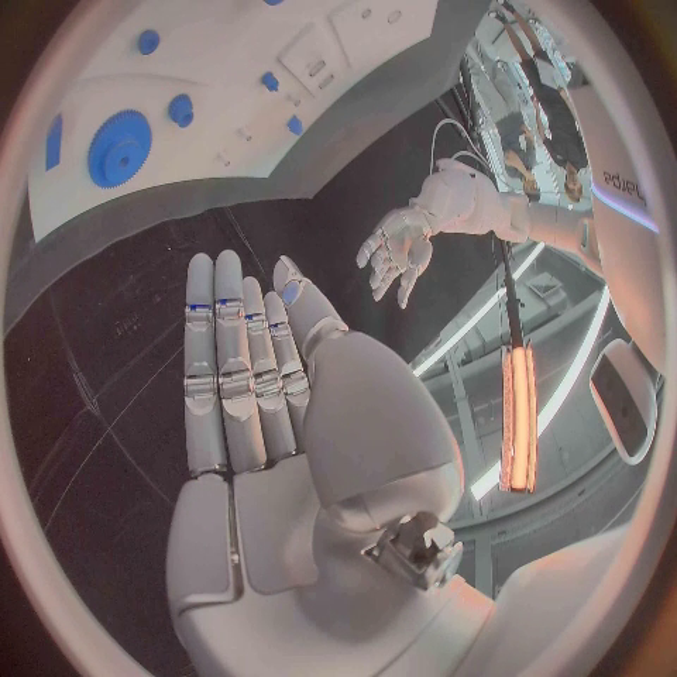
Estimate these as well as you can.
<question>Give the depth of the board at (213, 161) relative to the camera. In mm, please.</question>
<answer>The board at (213, 161) sits about 189 millimeters away.</answer>
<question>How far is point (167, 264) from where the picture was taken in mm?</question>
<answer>Point (167, 264) sits about 534 millimeters away.</answer>
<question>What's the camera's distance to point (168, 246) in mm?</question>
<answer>Somewhere near 534 millimeters.</answer>
